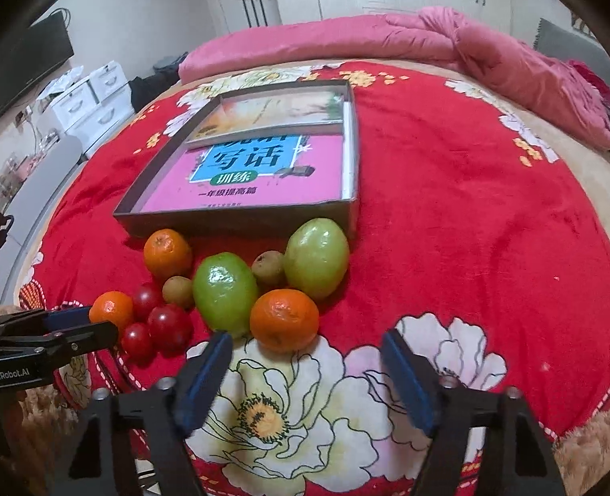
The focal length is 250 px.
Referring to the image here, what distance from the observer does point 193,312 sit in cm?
15.6

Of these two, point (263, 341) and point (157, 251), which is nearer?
point (263, 341)

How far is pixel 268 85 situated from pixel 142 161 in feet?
0.77

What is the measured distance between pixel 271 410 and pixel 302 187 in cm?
16.9

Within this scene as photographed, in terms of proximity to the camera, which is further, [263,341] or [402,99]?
[402,99]

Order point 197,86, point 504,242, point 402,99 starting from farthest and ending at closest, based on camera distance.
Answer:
point 197,86
point 402,99
point 504,242

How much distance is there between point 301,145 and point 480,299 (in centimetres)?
22.0

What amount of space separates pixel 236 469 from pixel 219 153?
0.990 feet

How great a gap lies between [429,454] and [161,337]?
0.517 feet

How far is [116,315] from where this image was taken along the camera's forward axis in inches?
5.43

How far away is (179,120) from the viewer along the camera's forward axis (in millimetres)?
361

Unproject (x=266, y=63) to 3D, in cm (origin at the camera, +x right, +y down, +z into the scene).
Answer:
(-11.7, -55.8, 57.8)

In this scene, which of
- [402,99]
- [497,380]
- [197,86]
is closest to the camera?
[497,380]

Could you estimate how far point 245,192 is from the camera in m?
0.21

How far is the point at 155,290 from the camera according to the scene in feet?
0.52

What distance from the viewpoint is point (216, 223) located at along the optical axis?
17.2cm

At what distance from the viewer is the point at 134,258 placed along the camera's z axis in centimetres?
19.0

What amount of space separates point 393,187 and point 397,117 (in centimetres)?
14.1

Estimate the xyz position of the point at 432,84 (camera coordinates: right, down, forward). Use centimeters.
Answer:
(22.2, -29.6, 32.1)

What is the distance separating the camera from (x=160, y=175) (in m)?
0.25

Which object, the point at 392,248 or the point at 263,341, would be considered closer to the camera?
the point at 263,341

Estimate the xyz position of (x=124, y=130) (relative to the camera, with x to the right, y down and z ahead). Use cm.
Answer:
(-46.1, -31.3, 44.9)

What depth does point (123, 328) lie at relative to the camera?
0.14 metres
